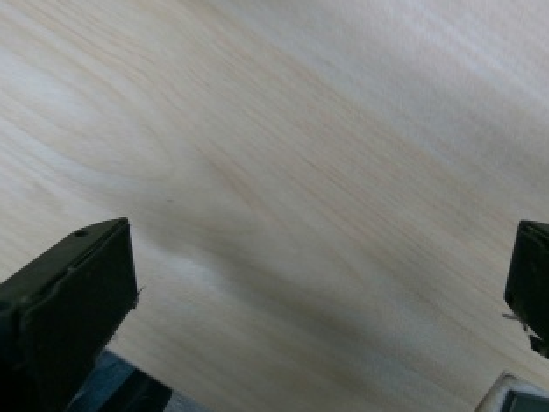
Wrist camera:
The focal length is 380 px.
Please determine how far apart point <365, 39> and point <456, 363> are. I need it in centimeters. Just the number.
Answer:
10.9
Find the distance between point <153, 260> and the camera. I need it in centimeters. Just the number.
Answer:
12.6
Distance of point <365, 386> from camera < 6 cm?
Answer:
no
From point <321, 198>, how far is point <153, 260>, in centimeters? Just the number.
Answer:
5.8
